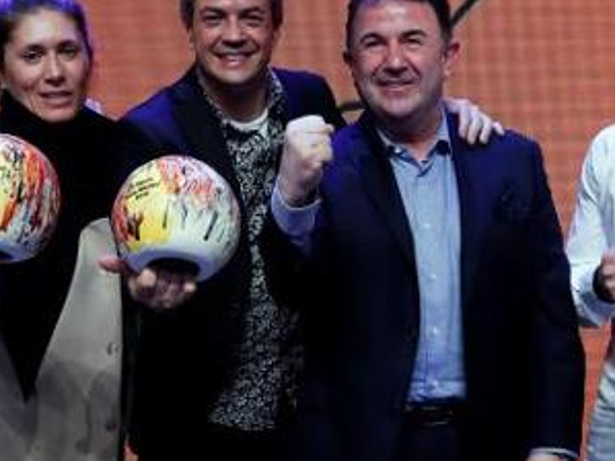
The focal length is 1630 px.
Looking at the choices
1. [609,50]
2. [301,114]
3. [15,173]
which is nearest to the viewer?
[15,173]

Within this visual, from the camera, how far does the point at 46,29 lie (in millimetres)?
2598

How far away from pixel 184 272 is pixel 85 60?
47 centimetres

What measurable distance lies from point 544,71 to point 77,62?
1397mm

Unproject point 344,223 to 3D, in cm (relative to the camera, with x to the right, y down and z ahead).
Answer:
(6, -1, 246)

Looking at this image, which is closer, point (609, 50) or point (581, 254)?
point (581, 254)

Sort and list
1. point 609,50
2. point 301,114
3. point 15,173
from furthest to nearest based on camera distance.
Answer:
point 609,50 > point 301,114 > point 15,173

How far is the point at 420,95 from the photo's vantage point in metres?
2.46

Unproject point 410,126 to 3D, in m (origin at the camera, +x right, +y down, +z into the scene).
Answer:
(0.16, -0.16, 2.50)

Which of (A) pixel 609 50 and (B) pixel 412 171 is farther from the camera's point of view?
(A) pixel 609 50

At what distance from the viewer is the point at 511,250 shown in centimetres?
248

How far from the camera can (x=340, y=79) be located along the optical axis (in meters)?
3.71

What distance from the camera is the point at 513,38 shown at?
3683 millimetres

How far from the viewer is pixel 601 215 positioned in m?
2.68

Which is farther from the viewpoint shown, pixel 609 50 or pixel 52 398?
pixel 609 50

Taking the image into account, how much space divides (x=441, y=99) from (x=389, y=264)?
11.5 inches

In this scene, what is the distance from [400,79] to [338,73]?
1.25 m

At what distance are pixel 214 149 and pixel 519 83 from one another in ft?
4.14

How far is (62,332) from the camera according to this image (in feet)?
8.58

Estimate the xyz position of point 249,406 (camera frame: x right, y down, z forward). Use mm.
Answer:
(-92, 281, 2598)

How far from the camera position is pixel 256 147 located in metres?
2.66

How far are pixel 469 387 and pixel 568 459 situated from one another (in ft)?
0.63

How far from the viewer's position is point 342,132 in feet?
8.40
